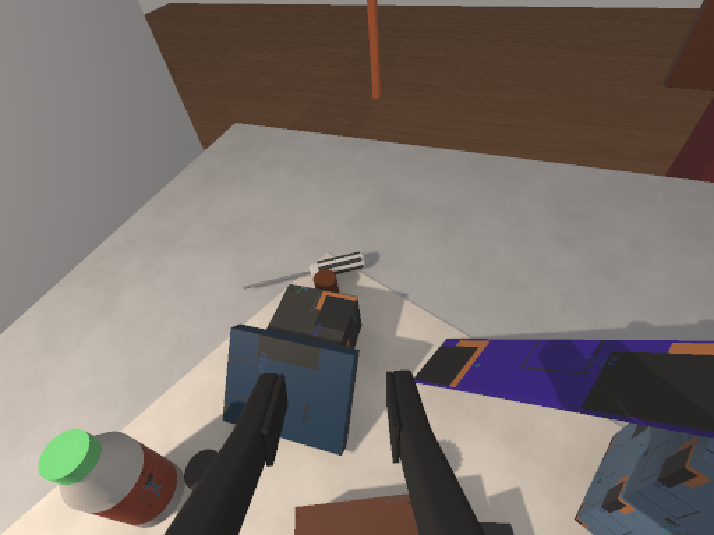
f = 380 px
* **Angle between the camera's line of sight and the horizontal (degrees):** 49°
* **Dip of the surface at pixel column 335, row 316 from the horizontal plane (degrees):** 0°
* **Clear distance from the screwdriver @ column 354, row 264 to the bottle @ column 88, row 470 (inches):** 7.4 inches
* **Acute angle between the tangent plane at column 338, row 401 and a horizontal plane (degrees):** 46°
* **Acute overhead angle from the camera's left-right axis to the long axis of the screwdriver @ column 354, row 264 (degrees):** 14°
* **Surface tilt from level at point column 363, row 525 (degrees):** 0°
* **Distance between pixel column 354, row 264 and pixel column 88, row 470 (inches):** 12.0 inches
